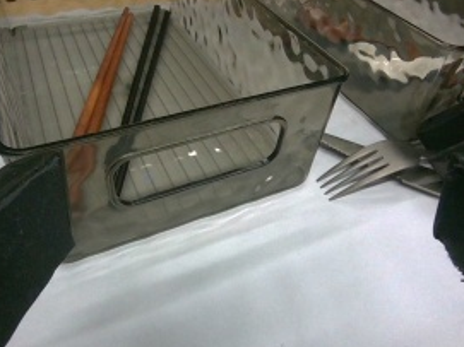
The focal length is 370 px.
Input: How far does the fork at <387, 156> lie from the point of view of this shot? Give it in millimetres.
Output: 223 millimetres
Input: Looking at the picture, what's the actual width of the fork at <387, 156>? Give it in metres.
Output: 0.021 metres
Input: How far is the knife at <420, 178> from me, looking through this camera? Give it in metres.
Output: 0.231 metres
